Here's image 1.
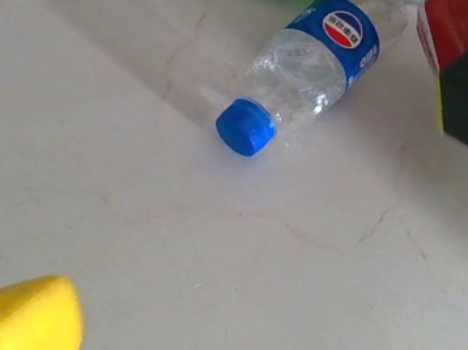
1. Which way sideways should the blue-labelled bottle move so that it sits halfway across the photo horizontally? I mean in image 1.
left
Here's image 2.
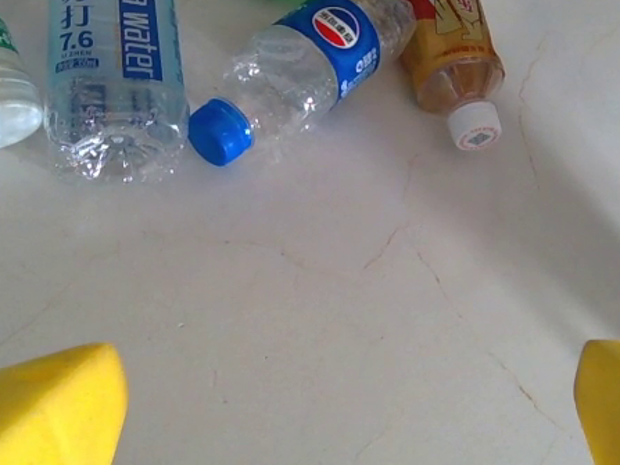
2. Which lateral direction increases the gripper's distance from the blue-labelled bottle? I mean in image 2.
right
